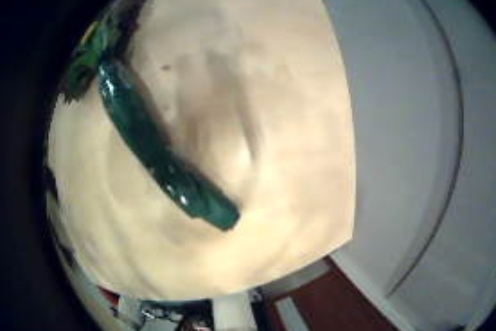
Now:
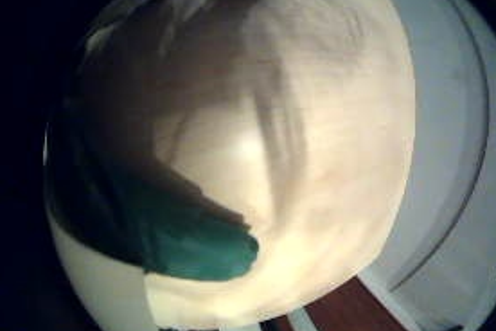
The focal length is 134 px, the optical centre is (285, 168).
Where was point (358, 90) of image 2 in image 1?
[300, 112]
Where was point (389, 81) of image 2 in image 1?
[325, 103]
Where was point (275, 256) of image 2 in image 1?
[260, 198]
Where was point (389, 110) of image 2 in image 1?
[325, 120]
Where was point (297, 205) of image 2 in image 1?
[270, 166]
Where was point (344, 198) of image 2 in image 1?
[298, 167]
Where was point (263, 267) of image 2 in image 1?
[252, 206]
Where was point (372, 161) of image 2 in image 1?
[315, 148]
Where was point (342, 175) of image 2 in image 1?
[294, 153]
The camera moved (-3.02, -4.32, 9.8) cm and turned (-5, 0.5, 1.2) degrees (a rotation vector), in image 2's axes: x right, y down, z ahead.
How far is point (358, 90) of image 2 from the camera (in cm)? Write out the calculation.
In image 1: (300, 112)
Lens distortion: too large to triangulate
Depth by eye ≈ 7.5 cm
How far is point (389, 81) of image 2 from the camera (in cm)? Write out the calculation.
In image 1: (325, 103)
Lens distortion: too large to triangulate
Depth by eye ≈ 8.2 cm
